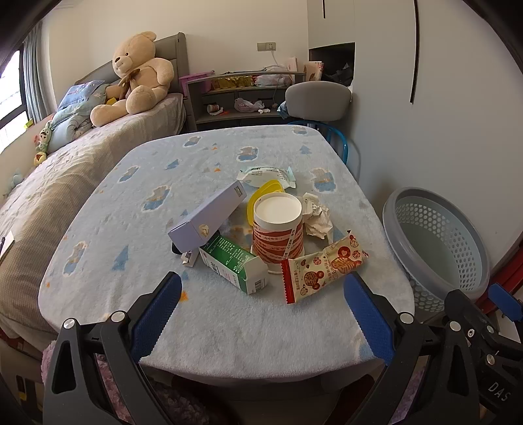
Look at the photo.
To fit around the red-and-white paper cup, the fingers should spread 0.055 m.
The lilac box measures 0.035 m across.
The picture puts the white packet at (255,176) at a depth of 0.359 m.
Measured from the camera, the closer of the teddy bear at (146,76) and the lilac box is the lilac box.
